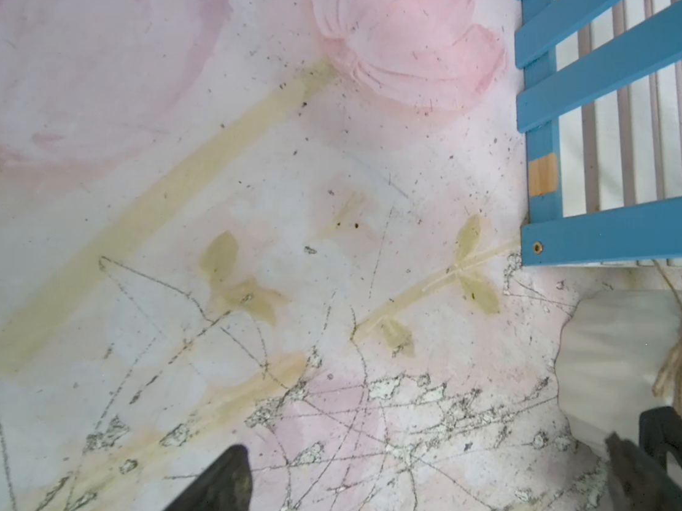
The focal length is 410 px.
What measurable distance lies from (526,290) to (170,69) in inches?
7.35

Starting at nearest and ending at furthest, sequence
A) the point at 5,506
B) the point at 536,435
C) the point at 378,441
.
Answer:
the point at 5,506 < the point at 378,441 < the point at 536,435

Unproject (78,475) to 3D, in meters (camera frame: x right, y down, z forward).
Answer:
(-0.080, 0.065, 0.157)

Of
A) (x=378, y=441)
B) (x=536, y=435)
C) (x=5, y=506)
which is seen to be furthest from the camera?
(x=536, y=435)

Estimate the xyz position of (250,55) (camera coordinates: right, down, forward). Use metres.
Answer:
(-0.035, -0.077, 0.178)

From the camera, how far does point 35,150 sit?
0.522ft

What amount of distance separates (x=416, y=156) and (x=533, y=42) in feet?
0.30

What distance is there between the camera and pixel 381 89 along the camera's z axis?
193 millimetres

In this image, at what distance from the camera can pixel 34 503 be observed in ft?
0.50

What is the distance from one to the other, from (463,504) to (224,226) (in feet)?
0.52

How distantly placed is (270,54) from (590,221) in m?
0.15

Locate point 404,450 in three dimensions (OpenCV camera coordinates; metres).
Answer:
(0.029, 0.081, 0.185)

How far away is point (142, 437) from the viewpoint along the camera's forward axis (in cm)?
16.2

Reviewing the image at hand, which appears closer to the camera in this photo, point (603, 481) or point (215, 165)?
point (215, 165)

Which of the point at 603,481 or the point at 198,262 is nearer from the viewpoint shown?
the point at 198,262

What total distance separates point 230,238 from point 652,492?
151 millimetres

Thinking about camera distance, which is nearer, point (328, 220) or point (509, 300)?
point (328, 220)

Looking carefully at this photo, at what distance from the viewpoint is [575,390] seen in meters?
0.20

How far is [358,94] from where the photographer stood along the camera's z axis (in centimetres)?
19.0

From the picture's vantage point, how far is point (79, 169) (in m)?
0.16

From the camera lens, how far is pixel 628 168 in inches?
8.61

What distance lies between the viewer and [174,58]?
0.17m

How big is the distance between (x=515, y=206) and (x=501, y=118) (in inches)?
1.82
